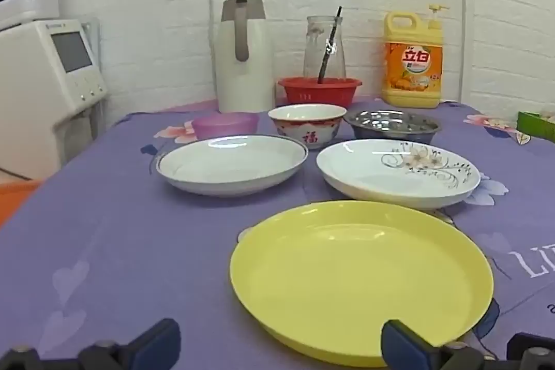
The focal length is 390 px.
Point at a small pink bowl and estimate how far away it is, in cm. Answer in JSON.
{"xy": [225, 125], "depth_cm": 50.5}
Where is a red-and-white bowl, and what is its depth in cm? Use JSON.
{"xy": [306, 125], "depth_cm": 49.6}
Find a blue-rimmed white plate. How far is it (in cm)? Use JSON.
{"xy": [231, 165], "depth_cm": 46.2}
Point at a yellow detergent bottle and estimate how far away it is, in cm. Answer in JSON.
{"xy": [414, 61], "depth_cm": 79.9}
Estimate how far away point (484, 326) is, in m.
0.218
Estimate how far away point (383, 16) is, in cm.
84.2
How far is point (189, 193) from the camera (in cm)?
41.3
